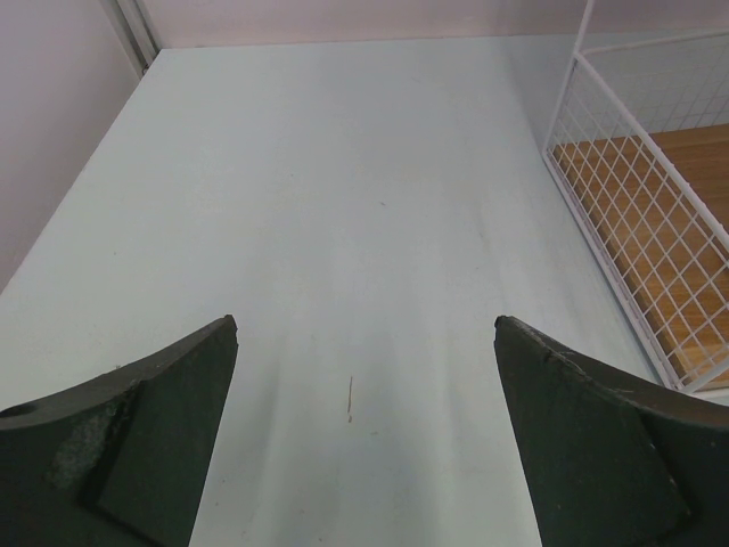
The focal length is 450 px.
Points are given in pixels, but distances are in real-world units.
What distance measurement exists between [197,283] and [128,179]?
13.6cm

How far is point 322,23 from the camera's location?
482 mm

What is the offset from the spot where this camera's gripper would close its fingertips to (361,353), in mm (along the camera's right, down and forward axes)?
(-2, 27, 110)

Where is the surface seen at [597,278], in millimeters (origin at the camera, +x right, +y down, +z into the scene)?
(144, 1, 279)

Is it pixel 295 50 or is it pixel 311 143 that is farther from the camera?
pixel 295 50

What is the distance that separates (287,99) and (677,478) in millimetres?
423

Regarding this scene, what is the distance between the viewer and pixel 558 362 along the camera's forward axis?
10.1 cm

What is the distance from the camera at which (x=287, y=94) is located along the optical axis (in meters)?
0.422

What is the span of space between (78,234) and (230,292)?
13.9 centimetres

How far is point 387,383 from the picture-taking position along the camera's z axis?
0.248 metres

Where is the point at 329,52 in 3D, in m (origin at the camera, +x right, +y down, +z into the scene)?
(-0.040, -0.234, 0.461)

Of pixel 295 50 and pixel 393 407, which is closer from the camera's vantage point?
pixel 393 407

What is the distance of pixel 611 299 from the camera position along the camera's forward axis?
0.886ft

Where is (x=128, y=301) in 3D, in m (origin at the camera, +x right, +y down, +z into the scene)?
(-0.158, 0.016, 0.291)

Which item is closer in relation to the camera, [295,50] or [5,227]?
[5,227]

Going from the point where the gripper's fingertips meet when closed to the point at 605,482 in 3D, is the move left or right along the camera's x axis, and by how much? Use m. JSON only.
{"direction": "right", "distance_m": 0.045}

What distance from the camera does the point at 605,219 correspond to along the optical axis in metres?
0.289

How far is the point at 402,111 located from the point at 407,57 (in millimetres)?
92

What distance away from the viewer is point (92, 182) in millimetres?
363

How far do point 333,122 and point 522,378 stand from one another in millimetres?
324

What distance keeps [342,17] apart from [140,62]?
238mm

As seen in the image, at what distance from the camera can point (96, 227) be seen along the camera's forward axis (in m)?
0.332

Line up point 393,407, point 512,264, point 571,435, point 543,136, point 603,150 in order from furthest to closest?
point 543,136 > point 603,150 > point 512,264 > point 393,407 > point 571,435

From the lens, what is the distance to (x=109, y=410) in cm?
7.8

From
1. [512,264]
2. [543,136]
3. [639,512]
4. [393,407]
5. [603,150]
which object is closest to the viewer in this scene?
[639,512]

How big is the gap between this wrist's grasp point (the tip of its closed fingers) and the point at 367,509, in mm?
112

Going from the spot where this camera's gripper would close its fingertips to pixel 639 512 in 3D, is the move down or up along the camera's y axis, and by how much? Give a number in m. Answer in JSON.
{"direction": "down", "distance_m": 0.020}
